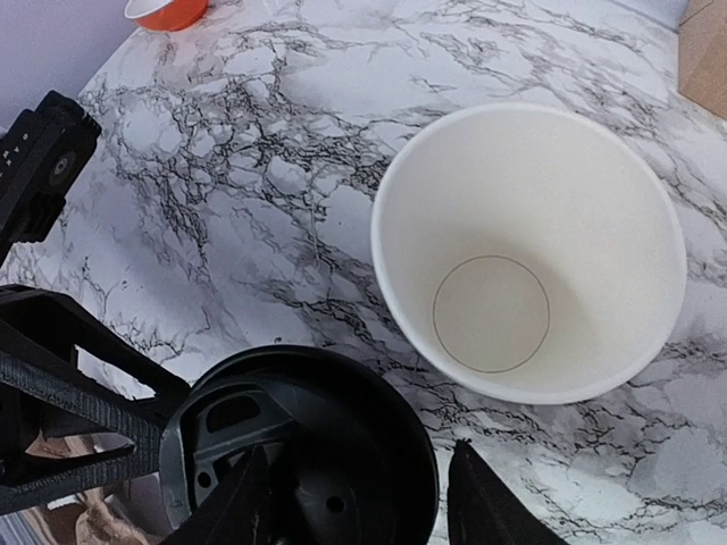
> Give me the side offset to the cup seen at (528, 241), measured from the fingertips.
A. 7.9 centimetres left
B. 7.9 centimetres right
B
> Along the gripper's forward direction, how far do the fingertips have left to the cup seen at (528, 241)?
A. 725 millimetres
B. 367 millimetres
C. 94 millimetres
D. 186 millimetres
C
